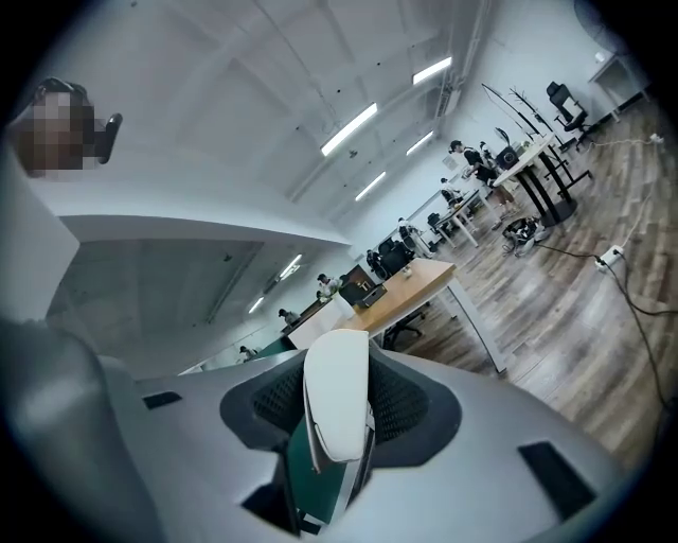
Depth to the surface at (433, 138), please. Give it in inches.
I'd say 182.8 in.
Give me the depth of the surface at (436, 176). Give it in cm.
485.7 cm or so.
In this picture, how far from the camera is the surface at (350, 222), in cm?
Depth: 603.4 cm.
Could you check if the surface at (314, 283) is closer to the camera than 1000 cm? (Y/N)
Y.
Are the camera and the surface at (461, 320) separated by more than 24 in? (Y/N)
Y.
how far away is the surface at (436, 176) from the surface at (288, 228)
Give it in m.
It comes to 5.682 m.
